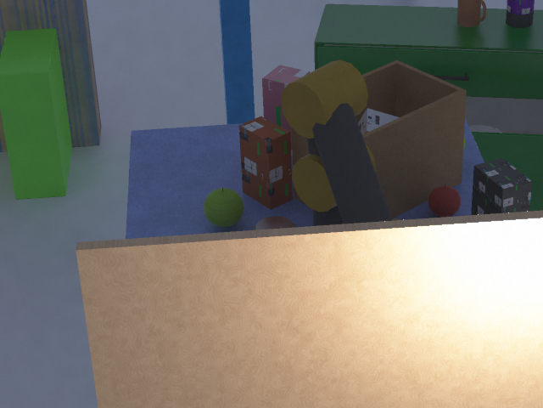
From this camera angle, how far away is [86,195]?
4.286 meters

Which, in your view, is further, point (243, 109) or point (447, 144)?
point (243, 109)

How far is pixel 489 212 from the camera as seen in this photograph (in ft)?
7.762

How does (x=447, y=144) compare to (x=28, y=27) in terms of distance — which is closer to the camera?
(x=447, y=144)

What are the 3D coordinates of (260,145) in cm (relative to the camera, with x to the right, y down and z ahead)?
(-2.2, -11.8, 255.5)

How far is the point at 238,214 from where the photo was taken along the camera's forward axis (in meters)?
2.538

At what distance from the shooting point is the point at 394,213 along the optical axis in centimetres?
256.8

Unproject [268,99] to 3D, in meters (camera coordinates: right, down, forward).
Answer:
(-0.006, -0.223, 2.675)

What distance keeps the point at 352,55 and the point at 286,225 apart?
1.136m

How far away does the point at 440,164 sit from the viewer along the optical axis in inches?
102.57

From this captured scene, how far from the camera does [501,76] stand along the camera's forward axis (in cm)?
348.0

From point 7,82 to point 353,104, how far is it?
2.057 metres

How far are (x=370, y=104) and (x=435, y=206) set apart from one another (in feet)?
0.936

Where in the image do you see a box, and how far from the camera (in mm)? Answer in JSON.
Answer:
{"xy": [265, 162], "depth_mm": 2563}

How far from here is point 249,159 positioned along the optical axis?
8.562ft

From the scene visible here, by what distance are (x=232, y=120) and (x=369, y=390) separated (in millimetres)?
1952

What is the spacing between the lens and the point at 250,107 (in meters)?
3.765
